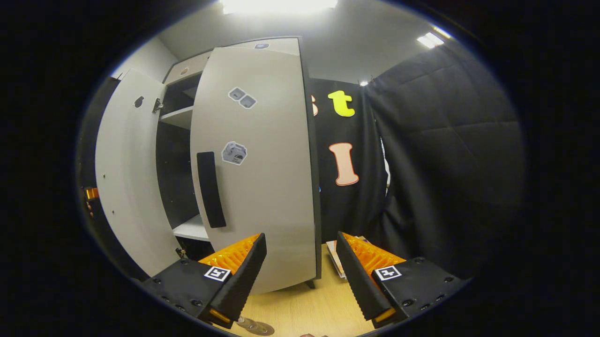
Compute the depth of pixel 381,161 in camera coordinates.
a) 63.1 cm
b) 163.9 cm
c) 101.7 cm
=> c)
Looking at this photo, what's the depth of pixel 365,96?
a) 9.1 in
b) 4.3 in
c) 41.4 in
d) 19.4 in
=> c)
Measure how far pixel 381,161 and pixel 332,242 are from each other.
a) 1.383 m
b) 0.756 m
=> b)
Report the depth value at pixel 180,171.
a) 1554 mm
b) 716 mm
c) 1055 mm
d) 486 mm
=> d)
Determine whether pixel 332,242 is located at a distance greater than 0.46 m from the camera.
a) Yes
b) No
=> a)
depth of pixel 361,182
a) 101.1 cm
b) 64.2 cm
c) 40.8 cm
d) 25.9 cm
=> a)
